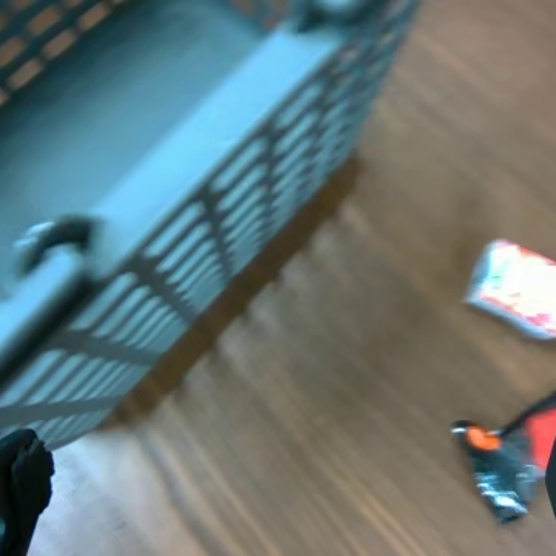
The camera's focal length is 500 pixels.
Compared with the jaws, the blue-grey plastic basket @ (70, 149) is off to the left.
